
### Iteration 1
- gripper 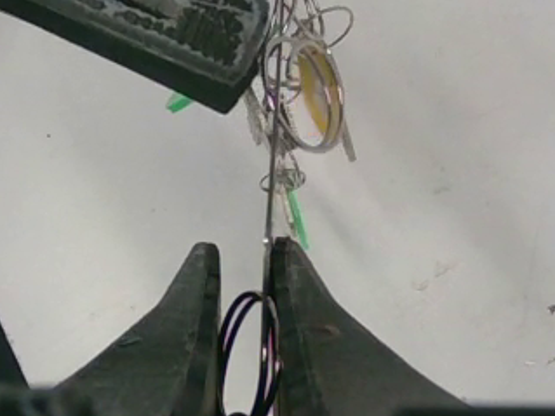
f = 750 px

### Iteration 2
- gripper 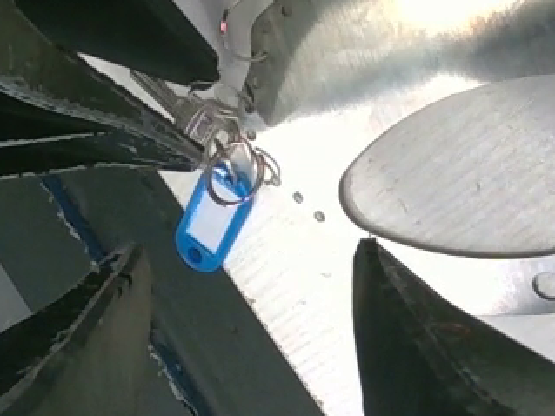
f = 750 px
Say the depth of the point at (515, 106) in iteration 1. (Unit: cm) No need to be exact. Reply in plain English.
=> The point at (515, 106) in iteration 1 sits about 40 centimeters away.
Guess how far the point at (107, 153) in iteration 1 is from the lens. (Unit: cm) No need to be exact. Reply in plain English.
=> Close to 42 centimeters.
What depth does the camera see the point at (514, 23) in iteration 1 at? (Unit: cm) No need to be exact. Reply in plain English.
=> Roughly 42 centimeters from the viewpoint.
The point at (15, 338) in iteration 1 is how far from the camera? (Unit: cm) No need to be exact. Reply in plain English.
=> Roughly 38 centimeters.
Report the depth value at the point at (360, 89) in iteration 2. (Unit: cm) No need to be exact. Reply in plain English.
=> About 23 centimeters from the camera.
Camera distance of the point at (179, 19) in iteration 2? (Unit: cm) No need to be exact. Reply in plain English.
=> I'd estimate 22 centimeters.
